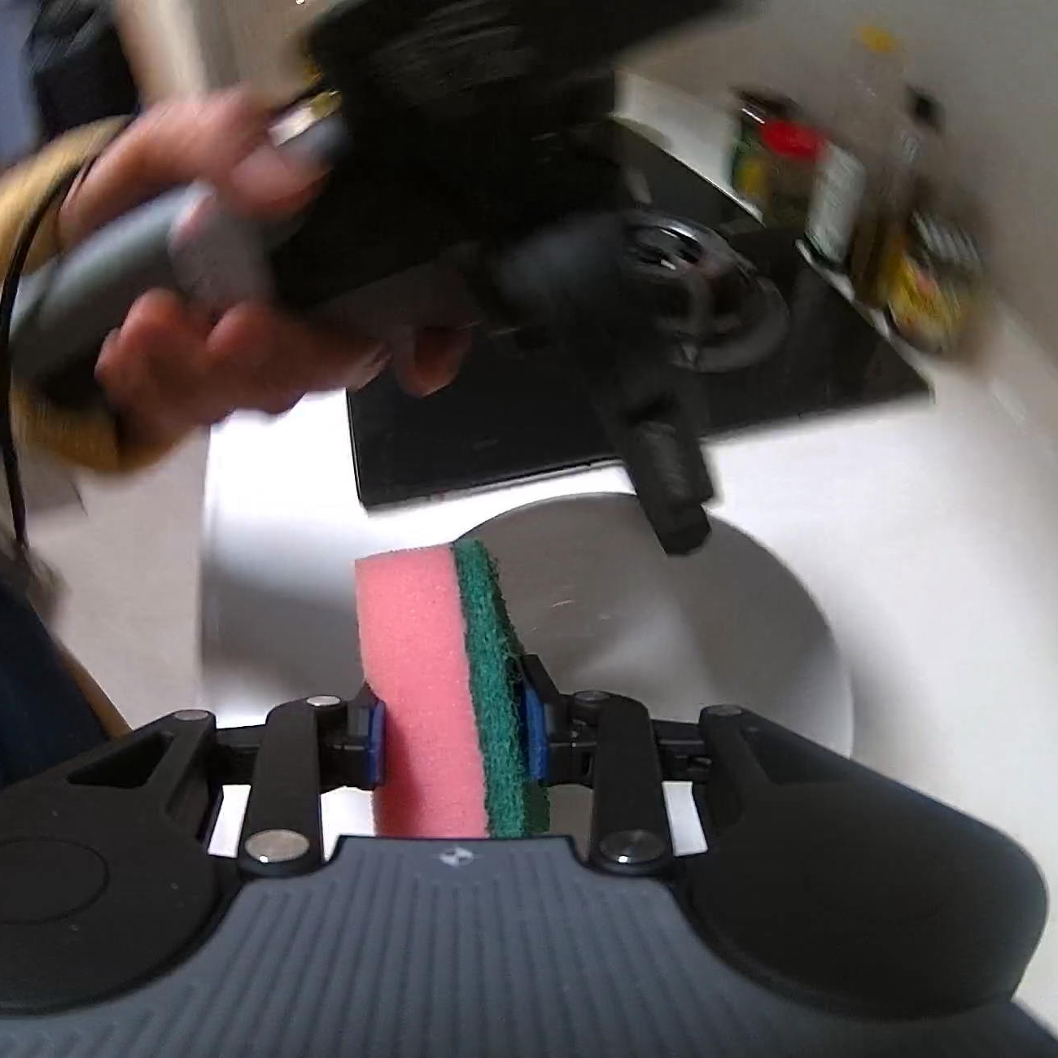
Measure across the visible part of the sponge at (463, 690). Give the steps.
True span ≈ 2.7 cm
Endpoints: (379, 698), (519, 686)
Span in pixels = √((519 − 379)² + (698 − 686)²) = 141 px
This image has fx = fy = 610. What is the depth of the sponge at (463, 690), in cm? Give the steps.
Distance from the camera = focal length × true span ÷ span in pixels = 610 × 2.7 ÷ 141 = 11.7 cm
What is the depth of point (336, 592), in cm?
28.8
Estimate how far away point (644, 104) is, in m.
0.692
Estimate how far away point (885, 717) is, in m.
0.219
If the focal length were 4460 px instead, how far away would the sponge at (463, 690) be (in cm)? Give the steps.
Distance from the camera = focal length × true span ÷ span in pixels = 4460 × 2.7 ÷ 141 = 85.4 cm
